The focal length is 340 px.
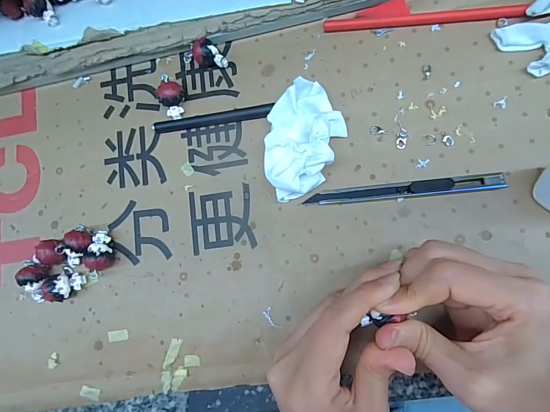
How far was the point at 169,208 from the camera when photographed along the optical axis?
26.8cm

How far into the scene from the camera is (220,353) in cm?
24.8

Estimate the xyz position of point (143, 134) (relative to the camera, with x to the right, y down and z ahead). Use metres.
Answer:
(-0.108, -0.059, 0.282)

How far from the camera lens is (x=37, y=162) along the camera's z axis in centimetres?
29.4

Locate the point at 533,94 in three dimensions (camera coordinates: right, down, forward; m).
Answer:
(0.182, -0.079, 0.242)

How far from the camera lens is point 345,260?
244mm

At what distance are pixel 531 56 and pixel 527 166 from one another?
0.081m

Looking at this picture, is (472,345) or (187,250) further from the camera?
(187,250)

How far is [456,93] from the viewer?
250 mm

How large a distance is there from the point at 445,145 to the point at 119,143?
0.252m

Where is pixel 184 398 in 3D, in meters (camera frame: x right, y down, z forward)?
(-0.067, 0.143, 0.255)

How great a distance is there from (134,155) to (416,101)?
223mm

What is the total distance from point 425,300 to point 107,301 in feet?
0.743

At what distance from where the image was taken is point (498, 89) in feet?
0.809

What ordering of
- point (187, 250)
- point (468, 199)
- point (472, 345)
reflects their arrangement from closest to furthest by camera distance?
point (472, 345) → point (468, 199) → point (187, 250)

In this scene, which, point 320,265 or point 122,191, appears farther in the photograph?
point 122,191

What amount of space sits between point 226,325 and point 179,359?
0.044m

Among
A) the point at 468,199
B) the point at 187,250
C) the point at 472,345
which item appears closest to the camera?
the point at 472,345

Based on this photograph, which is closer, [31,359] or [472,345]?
[472,345]

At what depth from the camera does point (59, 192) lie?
0.285 meters

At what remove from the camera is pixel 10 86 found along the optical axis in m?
0.292

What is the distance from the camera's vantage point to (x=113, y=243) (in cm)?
26.9

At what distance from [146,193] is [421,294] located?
0.210 meters
